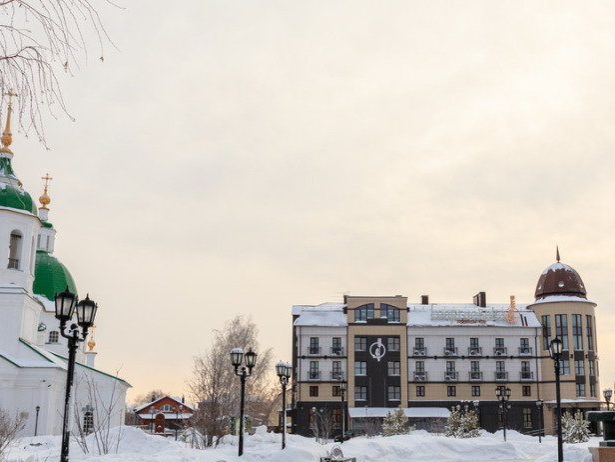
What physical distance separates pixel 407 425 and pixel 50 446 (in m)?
37.7

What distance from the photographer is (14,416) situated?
3961cm

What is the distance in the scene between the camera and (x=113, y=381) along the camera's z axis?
47.7 metres

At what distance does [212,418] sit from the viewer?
31630 mm

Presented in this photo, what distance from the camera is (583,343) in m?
65.1

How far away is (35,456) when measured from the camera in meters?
18.4

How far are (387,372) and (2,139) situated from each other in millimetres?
62247

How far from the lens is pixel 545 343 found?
6691 cm

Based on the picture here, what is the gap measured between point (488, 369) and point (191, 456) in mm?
53835

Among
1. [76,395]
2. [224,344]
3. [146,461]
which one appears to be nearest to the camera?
[146,461]

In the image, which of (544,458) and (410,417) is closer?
(544,458)

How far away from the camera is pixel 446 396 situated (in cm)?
6591

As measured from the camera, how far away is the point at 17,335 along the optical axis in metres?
44.7

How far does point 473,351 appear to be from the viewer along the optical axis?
67705mm

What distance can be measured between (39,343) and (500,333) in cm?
4286

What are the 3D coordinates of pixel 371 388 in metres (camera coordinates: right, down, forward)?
(6.39, 15.55, 65.80)

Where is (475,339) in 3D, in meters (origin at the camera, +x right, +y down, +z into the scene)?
(17.38, 11.19, 68.11)

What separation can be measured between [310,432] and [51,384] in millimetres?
28984

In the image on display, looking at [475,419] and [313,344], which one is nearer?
[475,419]

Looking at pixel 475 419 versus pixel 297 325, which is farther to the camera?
pixel 297 325

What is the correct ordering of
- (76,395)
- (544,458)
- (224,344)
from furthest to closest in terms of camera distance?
(224,344) > (76,395) > (544,458)

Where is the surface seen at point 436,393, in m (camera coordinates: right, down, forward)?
(12.95, 16.25, 66.13)

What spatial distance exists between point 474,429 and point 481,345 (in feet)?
69.6
